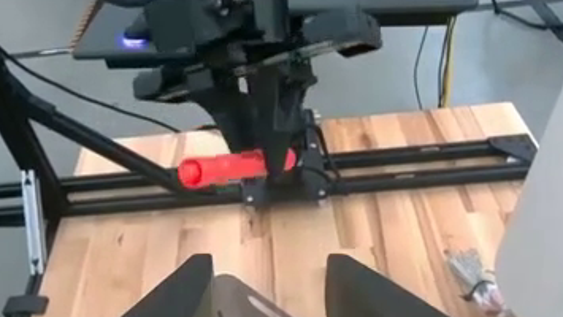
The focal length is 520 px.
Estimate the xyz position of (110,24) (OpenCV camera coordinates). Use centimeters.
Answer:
(-37.6, -29.3, 110.8)

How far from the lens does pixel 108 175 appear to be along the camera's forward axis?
83.2 cm

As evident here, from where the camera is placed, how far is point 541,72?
250.6cm

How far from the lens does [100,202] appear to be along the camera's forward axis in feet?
2.61

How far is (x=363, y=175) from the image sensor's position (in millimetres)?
817

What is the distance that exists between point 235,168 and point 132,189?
51.7 centimetres

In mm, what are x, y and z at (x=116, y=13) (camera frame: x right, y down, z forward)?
(-375, -329, 1151)

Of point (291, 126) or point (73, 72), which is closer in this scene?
point (291, 126)

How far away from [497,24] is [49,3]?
2670 mm

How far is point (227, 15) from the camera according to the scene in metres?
0.32

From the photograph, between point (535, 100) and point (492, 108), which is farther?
point (535, 100)

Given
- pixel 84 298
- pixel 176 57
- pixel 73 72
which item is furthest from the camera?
pixel 73 72

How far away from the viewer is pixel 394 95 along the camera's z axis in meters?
2.33

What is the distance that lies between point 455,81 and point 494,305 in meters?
2.03

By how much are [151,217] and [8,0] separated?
10.713 feet

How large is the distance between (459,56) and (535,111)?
49.9 cm

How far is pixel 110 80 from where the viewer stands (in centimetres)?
255.4

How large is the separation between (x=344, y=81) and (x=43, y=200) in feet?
6.11

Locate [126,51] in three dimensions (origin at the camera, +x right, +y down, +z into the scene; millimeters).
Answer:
(-317, -217, 1030)

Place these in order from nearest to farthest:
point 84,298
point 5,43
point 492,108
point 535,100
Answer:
point 84,298, point 492,108, point 535,100, point 5,43

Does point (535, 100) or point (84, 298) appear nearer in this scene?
point (84, 298)

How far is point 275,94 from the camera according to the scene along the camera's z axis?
0.36 m

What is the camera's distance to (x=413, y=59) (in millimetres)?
2541
